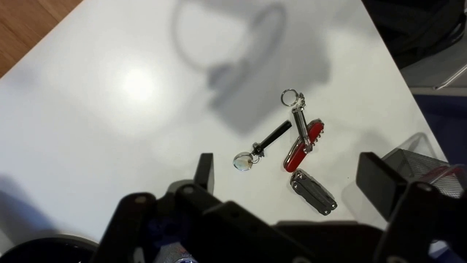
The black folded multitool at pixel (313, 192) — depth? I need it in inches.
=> 16.9 inches
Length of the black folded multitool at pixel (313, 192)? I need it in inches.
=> 3.7 inches
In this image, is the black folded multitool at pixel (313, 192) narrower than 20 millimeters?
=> No
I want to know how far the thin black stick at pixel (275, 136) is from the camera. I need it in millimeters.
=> 411 millimeters
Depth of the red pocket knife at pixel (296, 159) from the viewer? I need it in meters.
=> 0.419 meters
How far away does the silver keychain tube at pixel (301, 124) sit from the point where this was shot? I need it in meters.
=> 0.403 meters
